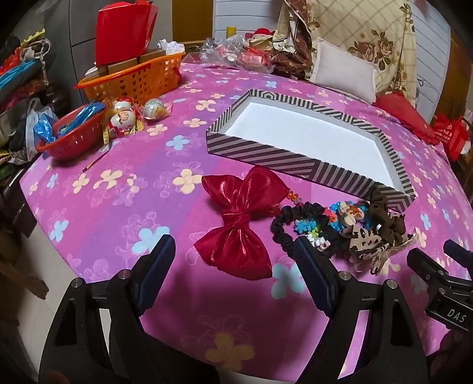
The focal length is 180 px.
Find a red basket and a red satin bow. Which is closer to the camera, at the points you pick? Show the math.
Red basket: pixel (81, 139), depth ≈ 22.7 cm
Red satin bow: pixel (232, 248), depth ≈ 15.0 cm
Compare the depths: 15.0 < 22.7
Closer to the camera: red satin bow
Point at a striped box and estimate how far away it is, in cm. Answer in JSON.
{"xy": [317, 171], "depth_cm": 21.3}
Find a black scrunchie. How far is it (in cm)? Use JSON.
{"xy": [309, 211], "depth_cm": 17.2}
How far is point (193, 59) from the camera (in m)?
0.802
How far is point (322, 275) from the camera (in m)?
0.073
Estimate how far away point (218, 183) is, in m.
0.173
